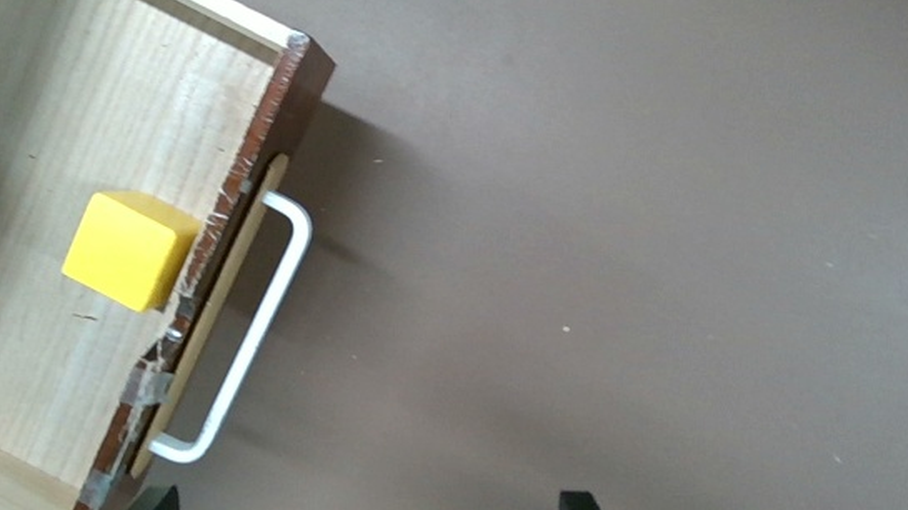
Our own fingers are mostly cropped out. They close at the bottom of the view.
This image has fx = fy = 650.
Which way, and how far, should the hand shift sideways to be centered on the drawer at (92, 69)? Roughly is fine. -> left 18 centimetres
What's the distance between the gripper's fingertips and the yellow block? Roughly is fine. -> 24 centimetres
For the tool to point directly at the drawer, does it move up or down in the camera picture? -> up
How far is the handle from the end of the gripper fingers? Roughly is fine. -> 24 centimetres
How far is it, along the gripper's heading, from the fingertips to the drawer? Roughly is fine. -> 23 centimetres
